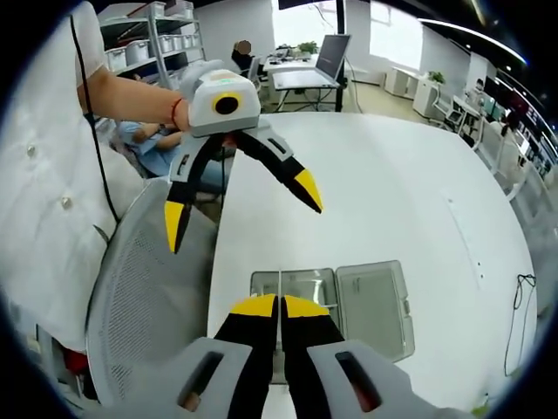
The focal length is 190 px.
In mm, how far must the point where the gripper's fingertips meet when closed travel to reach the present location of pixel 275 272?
120

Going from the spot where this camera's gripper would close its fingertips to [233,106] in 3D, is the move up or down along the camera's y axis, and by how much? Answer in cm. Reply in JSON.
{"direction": "up", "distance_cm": 16.3}

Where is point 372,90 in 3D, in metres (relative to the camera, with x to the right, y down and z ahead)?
(2.144, -2.839, 3.163)

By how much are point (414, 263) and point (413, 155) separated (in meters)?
0.380

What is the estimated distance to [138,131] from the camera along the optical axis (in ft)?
2.023

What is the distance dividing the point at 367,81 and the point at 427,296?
5058mm

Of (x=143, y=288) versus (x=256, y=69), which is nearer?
(x=143, y=288)

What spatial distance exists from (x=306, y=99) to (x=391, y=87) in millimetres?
2498

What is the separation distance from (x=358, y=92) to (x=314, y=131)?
11.731 ft

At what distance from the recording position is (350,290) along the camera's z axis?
0.232 m

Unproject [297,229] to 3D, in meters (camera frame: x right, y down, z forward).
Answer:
(0.032, 0.029, 0.332)

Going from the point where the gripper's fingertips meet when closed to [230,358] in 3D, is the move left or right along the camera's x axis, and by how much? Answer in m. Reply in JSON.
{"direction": "left", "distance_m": 0.021}

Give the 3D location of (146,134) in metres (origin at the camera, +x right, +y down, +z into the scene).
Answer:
(-0.642, -0.378, 0.659)

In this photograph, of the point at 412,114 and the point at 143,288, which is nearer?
the point at 143,288

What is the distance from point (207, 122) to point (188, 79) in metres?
0.052

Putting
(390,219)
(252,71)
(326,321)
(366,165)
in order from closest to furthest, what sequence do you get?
(326,321) → (390,219) → (366,165) → (252,71)

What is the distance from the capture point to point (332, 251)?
0.300 meters

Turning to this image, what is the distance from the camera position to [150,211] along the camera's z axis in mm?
229

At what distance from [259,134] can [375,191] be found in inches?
11.80

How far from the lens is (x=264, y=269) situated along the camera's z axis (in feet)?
0.953

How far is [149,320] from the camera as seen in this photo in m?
0.185

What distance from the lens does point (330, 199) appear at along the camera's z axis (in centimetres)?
37.0

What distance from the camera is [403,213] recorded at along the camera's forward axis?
0.333 metres

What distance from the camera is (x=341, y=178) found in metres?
0.404

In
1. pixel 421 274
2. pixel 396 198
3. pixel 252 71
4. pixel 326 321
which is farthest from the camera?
pixel 252 71

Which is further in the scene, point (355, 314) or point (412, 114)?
point (412, 114)

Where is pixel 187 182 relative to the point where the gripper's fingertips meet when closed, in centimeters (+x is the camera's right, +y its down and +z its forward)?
(-9.4, -9.2, 3.6)
